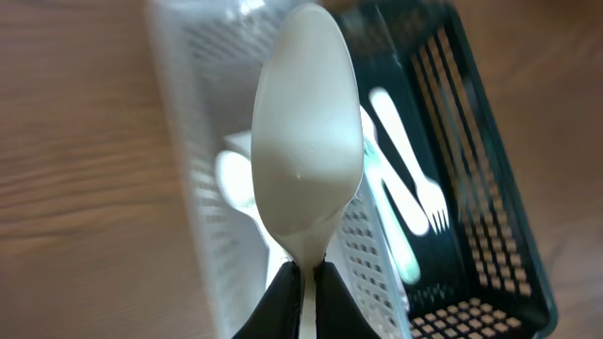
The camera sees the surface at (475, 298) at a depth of 12 inches.
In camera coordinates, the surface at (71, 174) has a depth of 11 inches.
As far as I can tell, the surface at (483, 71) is 14 inches from the camera.
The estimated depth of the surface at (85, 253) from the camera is 11 inches.
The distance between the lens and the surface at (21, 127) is 11 inches.
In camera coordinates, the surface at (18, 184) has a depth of 11 inches.
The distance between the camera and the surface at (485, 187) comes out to 10 inches.
